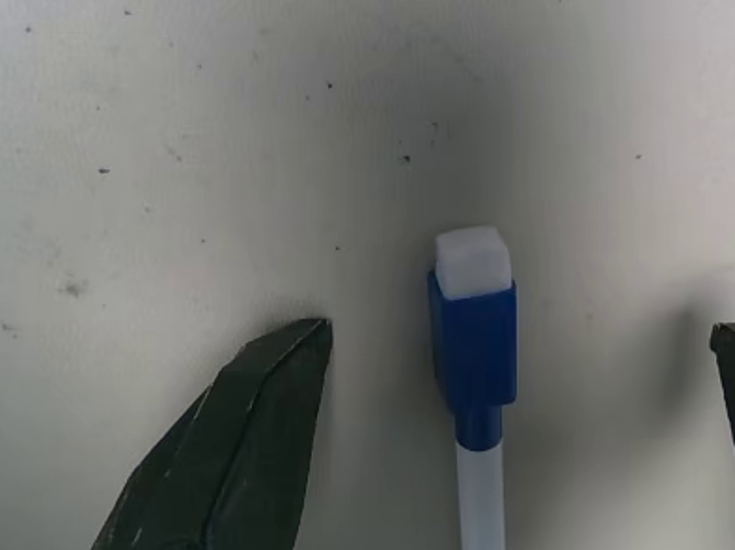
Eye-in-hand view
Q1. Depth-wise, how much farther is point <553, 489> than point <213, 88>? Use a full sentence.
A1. The range offset of point <553, 489> beyond point <213, 88> is 51 mm.

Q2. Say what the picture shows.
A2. A blue and white marker with a white tip on its cap lies on a speckled pale surface between two dark gripper fingers.

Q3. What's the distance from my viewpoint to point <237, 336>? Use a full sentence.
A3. The camera's distance to point <237, 336> comes out to 127 mm.

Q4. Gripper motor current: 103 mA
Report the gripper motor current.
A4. The gripper motor current is 103 mA.

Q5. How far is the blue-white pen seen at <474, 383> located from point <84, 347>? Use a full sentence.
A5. From the blue-white pen seen at <474, 383> to point <84, 347> it is 65 mm.

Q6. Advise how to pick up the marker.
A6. Grip gently around the barrel, not by the cap

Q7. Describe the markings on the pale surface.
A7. Scattered small dark specks and smudges

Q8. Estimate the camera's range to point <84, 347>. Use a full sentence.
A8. Relative to the camera, point <84, 347> sits at a depth of 123 mm.

